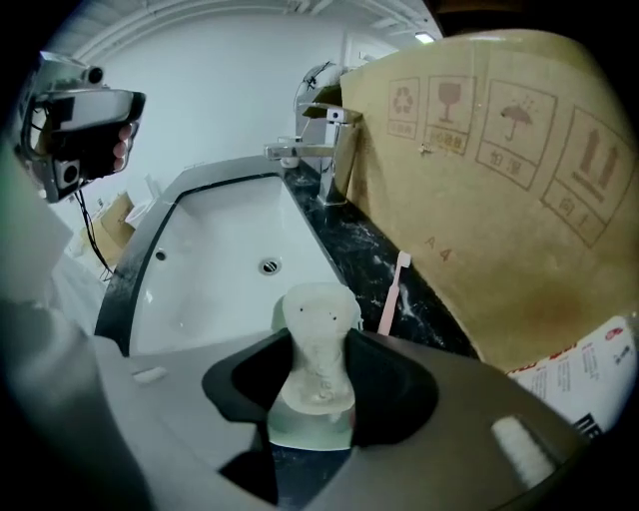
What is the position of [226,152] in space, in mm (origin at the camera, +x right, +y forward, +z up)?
(-1150, 1450, 1260)

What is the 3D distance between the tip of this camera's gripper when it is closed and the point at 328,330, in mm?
22

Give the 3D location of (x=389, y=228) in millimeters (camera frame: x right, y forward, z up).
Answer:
(113, 232, 45)

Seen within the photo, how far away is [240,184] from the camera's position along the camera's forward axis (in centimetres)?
39.5

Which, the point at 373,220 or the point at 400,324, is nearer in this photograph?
the point at 400,324

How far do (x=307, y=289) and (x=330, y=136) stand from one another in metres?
0.242

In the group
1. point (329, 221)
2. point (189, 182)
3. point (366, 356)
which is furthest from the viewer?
point (189, 182)

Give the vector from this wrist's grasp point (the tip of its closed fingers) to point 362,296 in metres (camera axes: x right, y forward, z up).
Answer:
(0.057, 0.064, 0.004)

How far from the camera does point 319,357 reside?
8.4 cm

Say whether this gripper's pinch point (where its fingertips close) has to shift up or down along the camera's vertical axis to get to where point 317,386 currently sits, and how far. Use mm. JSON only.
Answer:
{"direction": "down", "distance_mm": 33}

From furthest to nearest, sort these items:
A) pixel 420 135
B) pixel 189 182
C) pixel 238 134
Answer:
pixel 238 134
pixel 189 182
pixel 420 135

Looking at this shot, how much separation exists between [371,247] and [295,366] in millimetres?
191

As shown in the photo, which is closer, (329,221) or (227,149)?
(329,221)

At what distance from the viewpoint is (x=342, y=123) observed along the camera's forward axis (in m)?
0.187

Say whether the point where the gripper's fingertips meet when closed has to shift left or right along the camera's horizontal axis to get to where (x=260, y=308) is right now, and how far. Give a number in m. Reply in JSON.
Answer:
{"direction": "left", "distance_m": 0.112}

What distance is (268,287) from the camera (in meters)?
0.311

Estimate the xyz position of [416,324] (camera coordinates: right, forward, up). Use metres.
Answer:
(0.111, 0.148, -0.080)

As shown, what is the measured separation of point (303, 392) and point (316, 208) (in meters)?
0.279

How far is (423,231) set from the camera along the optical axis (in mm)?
166

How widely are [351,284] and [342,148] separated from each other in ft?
0.701

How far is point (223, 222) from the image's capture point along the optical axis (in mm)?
393

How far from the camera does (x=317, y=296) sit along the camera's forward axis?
0.099 meters

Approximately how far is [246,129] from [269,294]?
6.685 feet

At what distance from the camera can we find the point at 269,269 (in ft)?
1.126

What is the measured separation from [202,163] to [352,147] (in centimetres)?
220.2

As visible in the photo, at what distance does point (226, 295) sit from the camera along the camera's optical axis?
0.279m

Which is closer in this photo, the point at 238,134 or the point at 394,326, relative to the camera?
the point at 394,326
